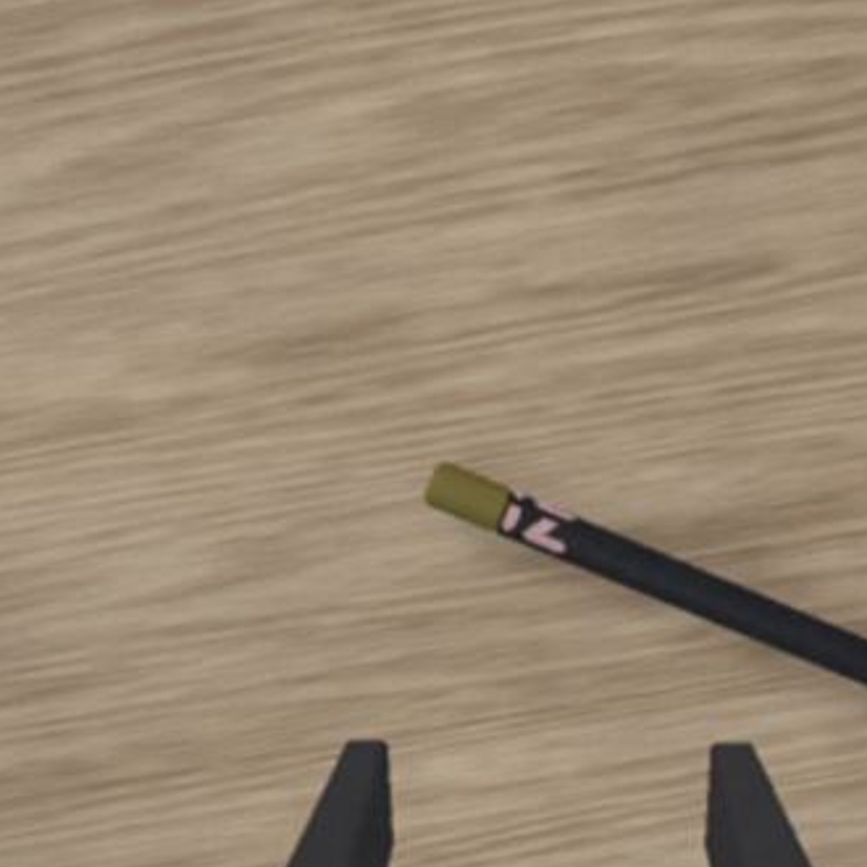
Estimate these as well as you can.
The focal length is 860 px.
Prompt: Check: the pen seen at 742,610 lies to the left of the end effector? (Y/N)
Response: N.

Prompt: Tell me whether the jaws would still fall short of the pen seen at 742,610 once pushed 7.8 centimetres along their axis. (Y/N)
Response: N.

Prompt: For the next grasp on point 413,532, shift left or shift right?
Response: Left.

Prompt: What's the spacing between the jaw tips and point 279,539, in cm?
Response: ~6.6 centimetres.

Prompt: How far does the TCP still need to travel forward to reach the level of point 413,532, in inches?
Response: ~1.7 inches.

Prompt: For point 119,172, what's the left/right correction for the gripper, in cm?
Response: Left by 6.8 centimetres.

